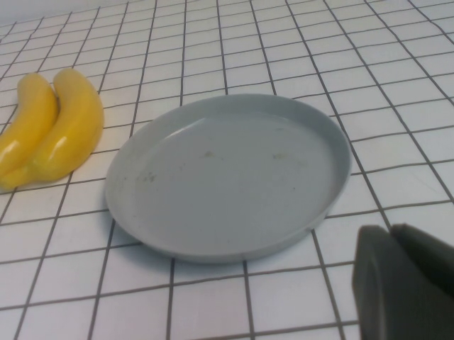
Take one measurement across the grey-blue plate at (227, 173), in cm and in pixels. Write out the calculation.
Physical size ≈ 19.1 cm
Opposite edges: (106, 178), (347, 178)
Apparent size = 347 - 106 = 241 px
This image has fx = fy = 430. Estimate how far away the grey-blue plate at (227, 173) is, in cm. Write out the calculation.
Distance = focal length × physical size / apparent size = 430 × 19.1 / 241 = 34.1 cm
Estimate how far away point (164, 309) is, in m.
0.27
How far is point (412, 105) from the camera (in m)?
0.39
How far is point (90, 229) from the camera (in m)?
0.34
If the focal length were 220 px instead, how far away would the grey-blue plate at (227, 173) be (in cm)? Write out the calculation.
Distance = focal length × physical size / apparent size = 220 × 19.1 / 241 = 17.4 cm
